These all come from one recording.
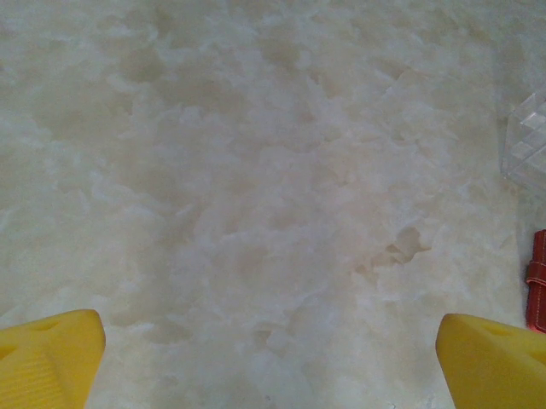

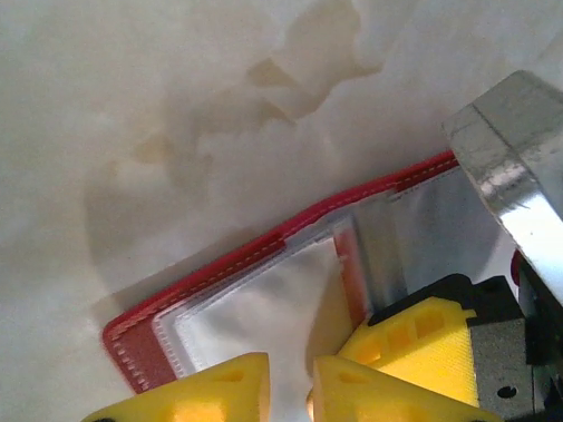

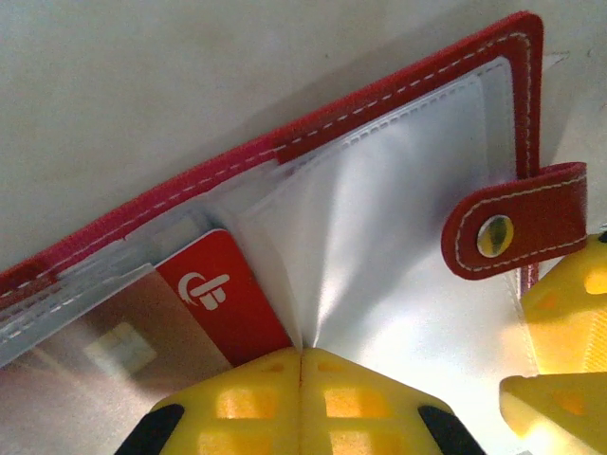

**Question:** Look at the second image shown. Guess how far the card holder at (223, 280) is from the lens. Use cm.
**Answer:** 13

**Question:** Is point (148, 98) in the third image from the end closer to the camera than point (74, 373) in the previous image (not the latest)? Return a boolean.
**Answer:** False

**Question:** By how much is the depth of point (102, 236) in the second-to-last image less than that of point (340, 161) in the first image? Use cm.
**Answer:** 19

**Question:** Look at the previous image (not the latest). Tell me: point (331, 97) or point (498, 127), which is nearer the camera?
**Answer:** point (498, 127)

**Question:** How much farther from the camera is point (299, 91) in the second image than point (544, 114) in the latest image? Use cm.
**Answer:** 4

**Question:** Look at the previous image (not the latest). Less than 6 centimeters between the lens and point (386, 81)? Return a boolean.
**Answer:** False

